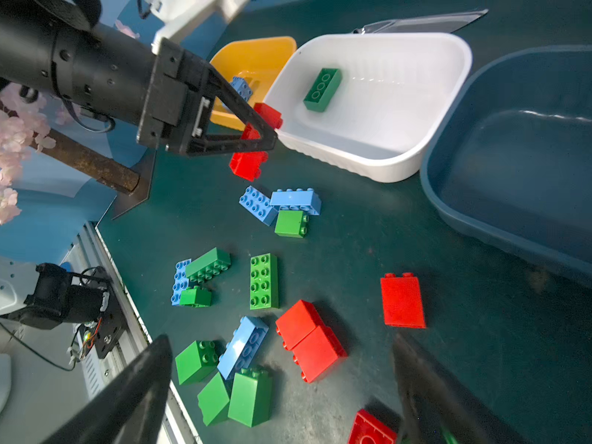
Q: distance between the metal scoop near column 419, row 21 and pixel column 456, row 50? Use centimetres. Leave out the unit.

15.7

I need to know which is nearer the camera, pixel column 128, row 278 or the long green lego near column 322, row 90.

long green lego near column 322, row 90

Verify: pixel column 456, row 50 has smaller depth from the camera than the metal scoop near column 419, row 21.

Yes.

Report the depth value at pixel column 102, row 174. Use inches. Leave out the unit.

21.1

